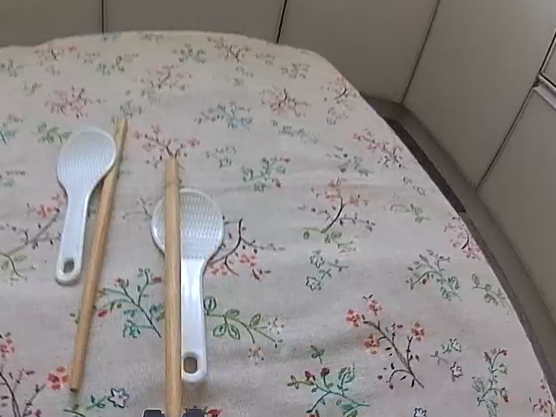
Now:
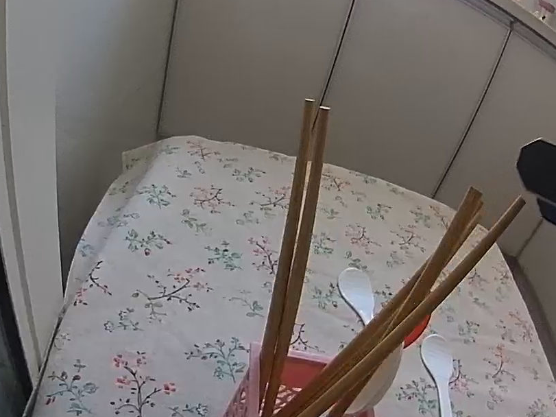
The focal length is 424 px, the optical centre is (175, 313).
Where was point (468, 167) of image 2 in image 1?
[307, 10]
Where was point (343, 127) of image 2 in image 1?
[138, 8]
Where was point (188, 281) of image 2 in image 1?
out of view
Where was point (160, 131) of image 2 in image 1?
out of view
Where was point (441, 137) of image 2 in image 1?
out of view
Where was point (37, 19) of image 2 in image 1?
out of view
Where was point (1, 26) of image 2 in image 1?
out of view
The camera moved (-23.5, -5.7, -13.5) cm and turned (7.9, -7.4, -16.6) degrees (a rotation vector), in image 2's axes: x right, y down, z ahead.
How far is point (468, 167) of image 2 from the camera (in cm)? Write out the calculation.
Match in image 1: (307, 10)
Lens distortion: too large to triangulate
Depth ≈ 91.1 cm
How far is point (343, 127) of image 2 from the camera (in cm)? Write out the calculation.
Match in image 1: (138, 8)
Lens distortion: too large to triangulate
Depth ≈ 94.9 cm
